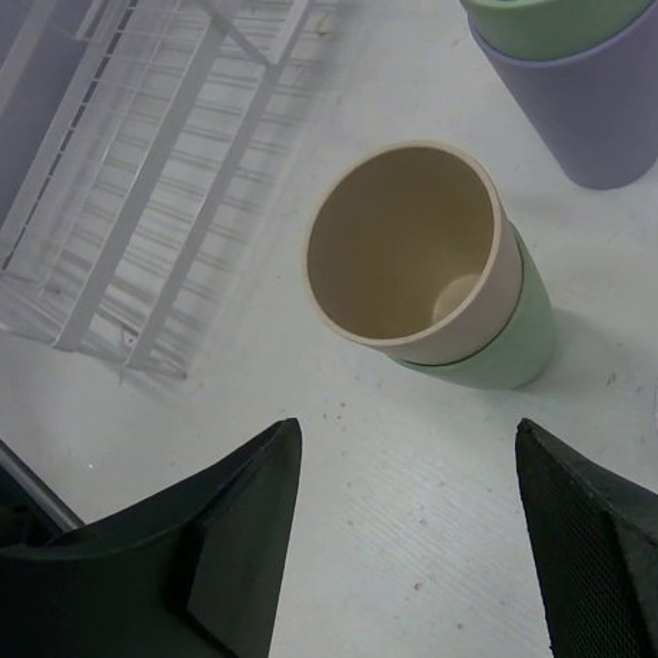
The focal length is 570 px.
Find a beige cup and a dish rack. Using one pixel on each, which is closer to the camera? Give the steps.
Beige cup: at (414, 253), depth ≈ 26.9 cm
Dish rack: at (123, 232), depth ≈ 36.0 cm
Depths: 26.9 < 36.0
Answer: beige cup
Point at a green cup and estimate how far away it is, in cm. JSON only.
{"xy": [528, 29], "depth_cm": 20.7}
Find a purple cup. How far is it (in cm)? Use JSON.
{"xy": [597, 103], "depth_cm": 24.3}
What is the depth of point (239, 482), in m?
0.098
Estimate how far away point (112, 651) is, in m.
0.060
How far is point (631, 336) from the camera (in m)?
0.303
